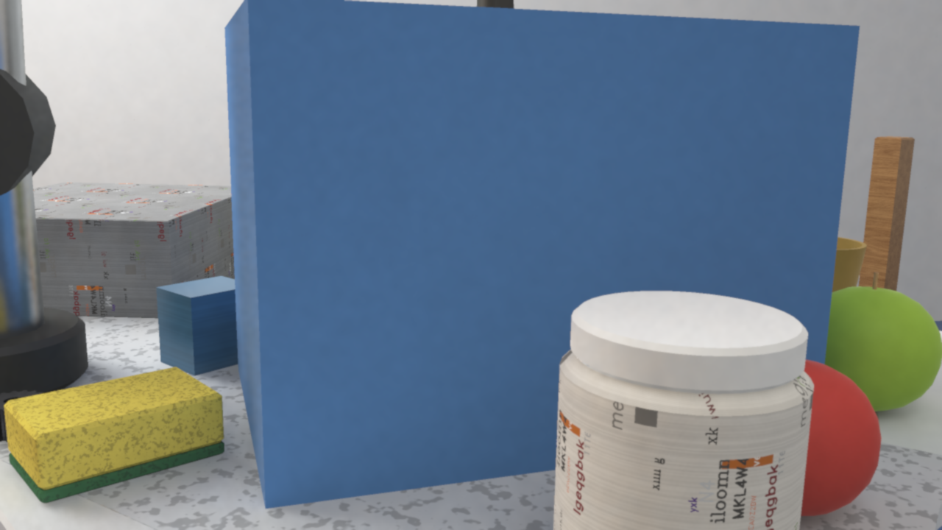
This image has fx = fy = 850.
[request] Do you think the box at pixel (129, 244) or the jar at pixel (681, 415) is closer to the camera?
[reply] the jar
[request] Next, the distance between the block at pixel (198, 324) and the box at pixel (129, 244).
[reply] around 0.168 metres
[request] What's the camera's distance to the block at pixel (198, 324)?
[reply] around 0.549 metres
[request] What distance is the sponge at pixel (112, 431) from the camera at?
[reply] around 0.395 metres
